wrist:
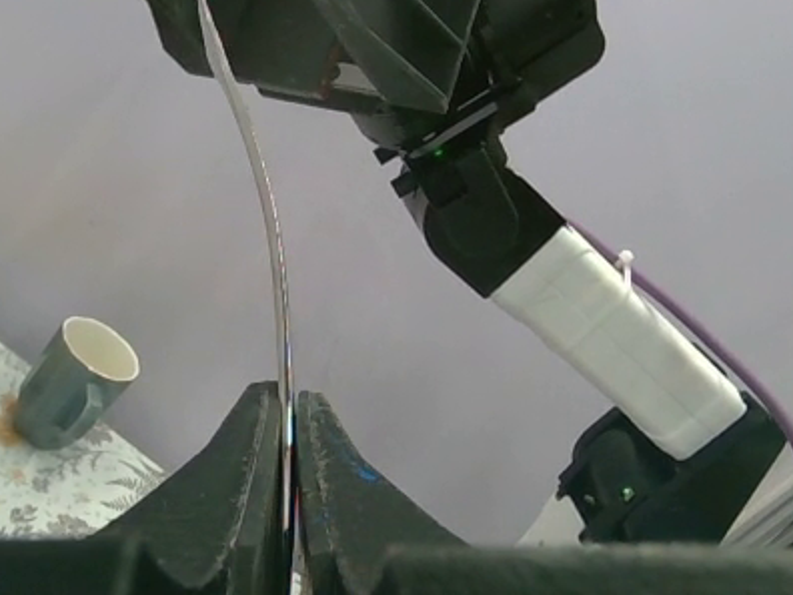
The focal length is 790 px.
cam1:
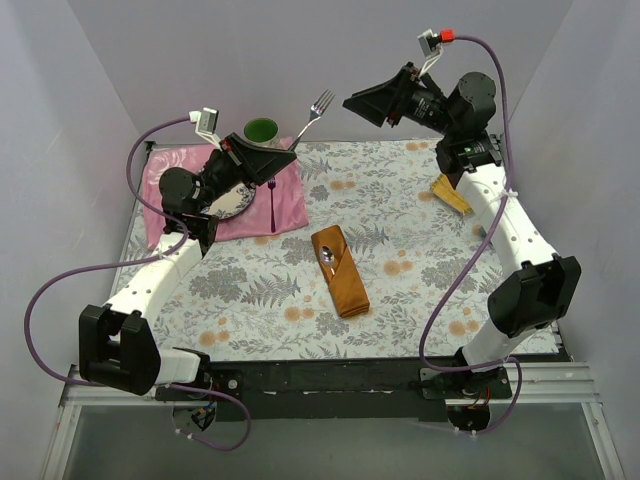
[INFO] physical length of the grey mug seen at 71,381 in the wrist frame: 13 cm
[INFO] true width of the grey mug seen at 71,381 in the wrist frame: 7 cm
